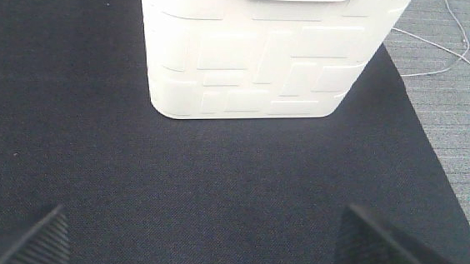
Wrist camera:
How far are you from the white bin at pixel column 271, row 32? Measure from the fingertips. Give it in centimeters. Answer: 25.6
